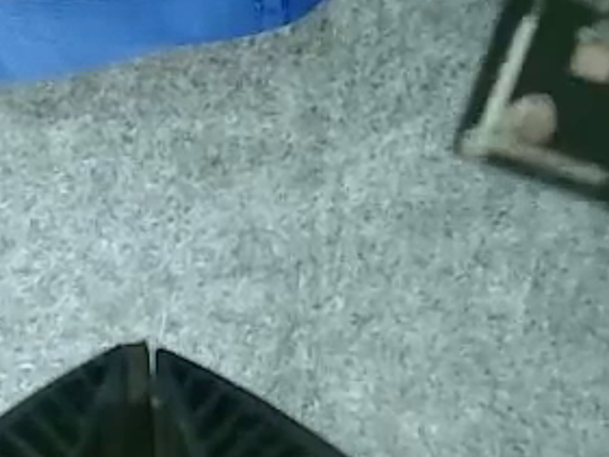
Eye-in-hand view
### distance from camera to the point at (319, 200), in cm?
I'd say 23.2 cm.

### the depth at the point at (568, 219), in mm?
Maybe 232 mm.

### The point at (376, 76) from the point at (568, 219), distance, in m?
About 0.055 m.

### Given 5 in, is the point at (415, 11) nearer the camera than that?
no

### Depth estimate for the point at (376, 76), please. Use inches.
About 8.8 in.

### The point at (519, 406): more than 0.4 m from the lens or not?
no

